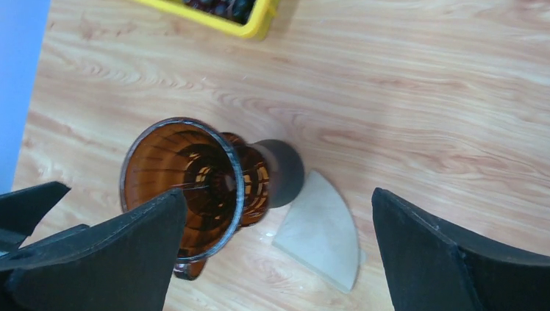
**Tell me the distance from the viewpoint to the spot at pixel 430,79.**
14.3 in from the camera.

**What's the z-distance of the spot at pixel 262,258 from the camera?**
I'd estimate 16.9 in.

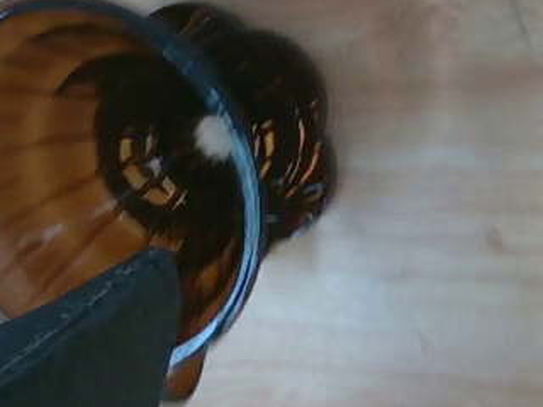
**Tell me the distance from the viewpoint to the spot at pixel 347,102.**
9.9 in from the camera.

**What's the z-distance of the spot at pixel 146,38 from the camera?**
I'd estimate 7.4 in.

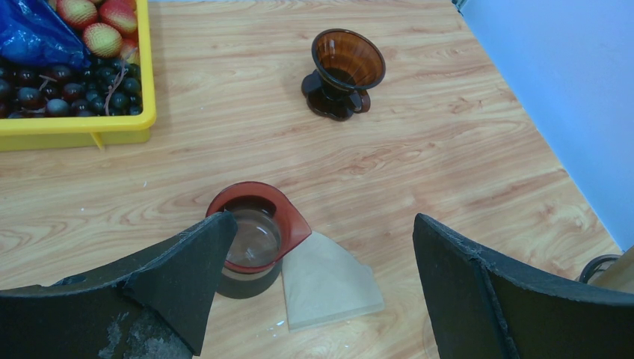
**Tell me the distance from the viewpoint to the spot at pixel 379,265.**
16.2 in from the camera.

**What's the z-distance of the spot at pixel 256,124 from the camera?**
I'd estimate 17.5 in.

